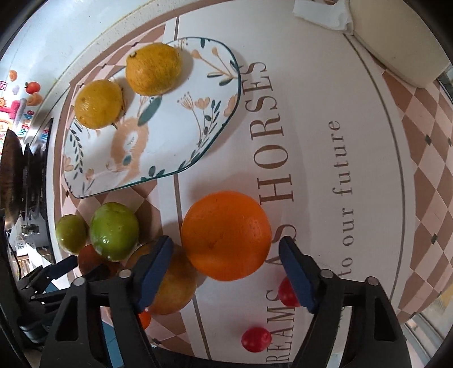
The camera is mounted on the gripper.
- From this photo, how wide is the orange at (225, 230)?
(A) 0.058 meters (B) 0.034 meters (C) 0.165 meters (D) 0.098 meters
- (A)
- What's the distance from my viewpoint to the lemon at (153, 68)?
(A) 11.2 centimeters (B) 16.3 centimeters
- (A)
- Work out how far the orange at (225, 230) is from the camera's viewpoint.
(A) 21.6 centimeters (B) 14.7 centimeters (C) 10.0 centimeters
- (C)
